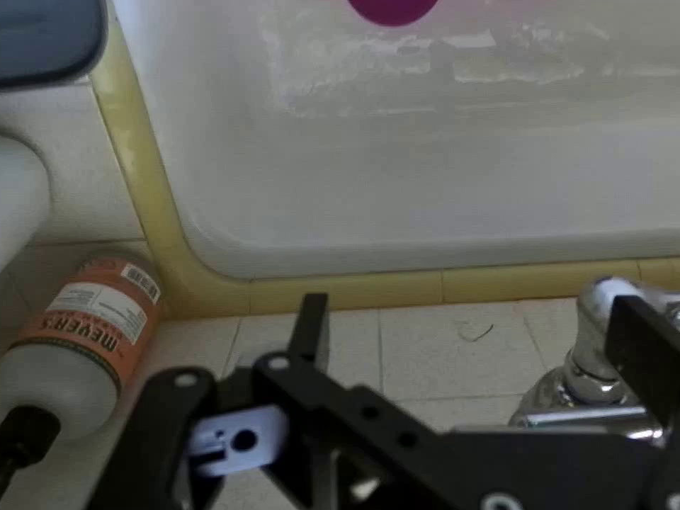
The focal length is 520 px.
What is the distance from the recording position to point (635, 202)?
1.341 ft

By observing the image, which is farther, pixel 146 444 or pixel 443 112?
pixel 443 112

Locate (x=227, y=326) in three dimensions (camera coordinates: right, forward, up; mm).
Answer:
(-86, 404, -55)

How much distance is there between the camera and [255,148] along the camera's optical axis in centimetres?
47.3

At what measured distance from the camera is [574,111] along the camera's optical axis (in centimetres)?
47.4

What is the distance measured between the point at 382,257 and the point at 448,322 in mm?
73

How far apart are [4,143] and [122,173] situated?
0.216ft

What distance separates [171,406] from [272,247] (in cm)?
31.9

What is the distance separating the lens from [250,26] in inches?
17.71

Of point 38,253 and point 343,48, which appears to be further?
point 343,48

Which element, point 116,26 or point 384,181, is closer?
point 116,26

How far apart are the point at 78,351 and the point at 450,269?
26.1 centimetres

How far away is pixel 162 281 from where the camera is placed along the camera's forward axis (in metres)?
0.40

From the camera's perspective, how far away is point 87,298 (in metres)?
0.33

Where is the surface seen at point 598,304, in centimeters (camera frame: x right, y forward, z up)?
(12.1, 23.7, -2.3)

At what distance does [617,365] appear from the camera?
15.0 centimetres

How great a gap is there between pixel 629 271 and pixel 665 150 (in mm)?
133

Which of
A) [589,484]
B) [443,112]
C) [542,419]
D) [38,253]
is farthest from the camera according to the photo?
[443,112]

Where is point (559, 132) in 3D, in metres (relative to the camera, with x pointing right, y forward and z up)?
(0.203, 0.472, 0.113)

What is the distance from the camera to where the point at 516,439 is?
9.2cm

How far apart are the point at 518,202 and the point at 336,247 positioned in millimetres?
155

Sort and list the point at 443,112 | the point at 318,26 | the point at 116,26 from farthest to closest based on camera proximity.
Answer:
the point at 443,112, the point at 318,26, the point at 116,26

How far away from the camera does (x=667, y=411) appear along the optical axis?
12.4cm
